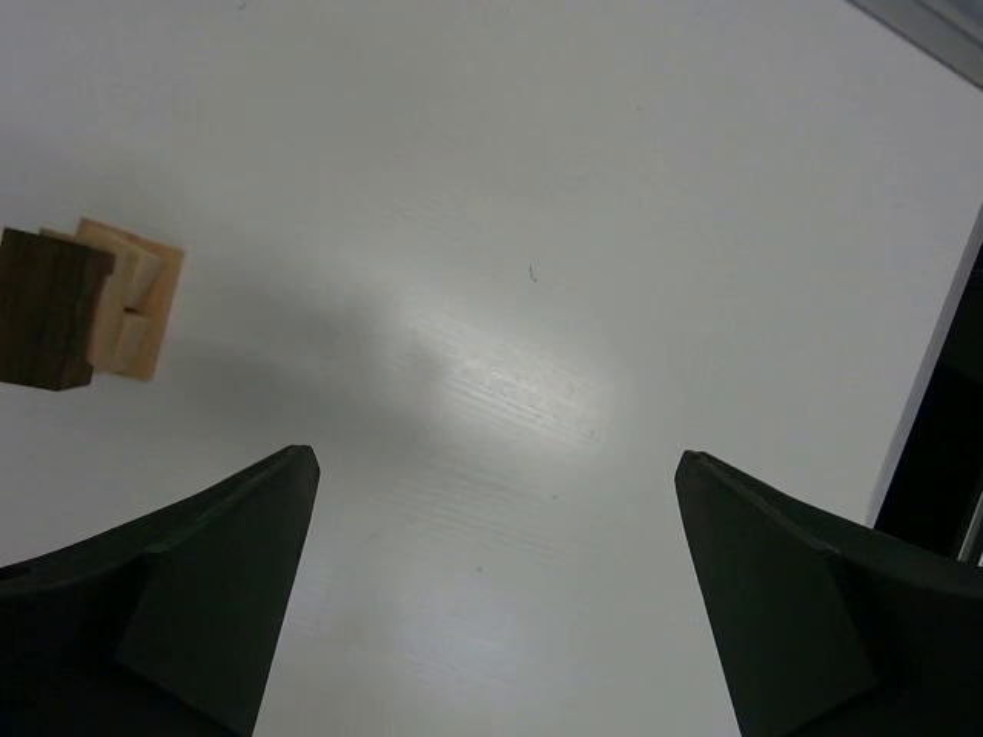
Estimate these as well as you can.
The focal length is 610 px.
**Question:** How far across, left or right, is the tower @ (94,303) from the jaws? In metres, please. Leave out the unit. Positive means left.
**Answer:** 0.166

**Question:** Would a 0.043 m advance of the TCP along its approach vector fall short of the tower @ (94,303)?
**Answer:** Yes.

